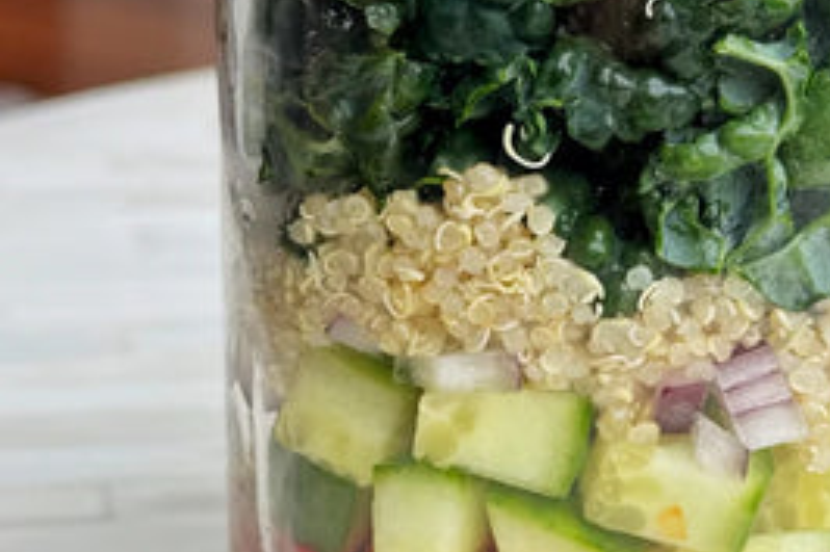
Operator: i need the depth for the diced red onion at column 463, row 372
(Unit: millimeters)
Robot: roughly 422 millimeters
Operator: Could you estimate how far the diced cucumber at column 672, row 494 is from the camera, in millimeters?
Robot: roughly 419 millimeters
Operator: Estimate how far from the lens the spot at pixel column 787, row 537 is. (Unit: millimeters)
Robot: roughly 427 millimeters
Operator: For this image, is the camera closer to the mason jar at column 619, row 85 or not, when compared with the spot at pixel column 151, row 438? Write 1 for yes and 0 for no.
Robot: 1
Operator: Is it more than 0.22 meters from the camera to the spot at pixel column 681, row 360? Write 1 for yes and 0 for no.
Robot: 1
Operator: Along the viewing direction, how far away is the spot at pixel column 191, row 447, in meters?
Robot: roughly 0.554 meters
